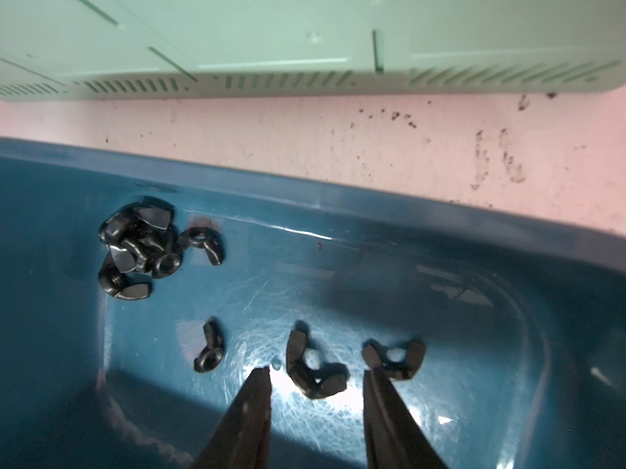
Which sits further from the lens, the spot at (159, 436) or the spot at (247, 23)?
Answer: spot at (159, 436)
Between the spot at (247, 23) and the spot at (159, 436), what's the distance, in centimetres? Digits only.
Answer: 20.3
Depth to the spot at (476, 365), please. (Unit: centimetres) Digits only.
Answer: 10.9
Camera distance of the spot at (214, 368), in centimetres? Digits only.
Answer: 14.6
is the spot at (17, 146) nearer to camera compared to the spot at (317, 437)
Answer: Yes
What's the 3D distance the spot at (317, 437) to the spot at (476, 365), in centimetres? Digits only.
Answer: 8.3
How far away does the spot at (155, 232) sit from the point where this was shot, in centimetres? Digits only.
Answer: 13.9
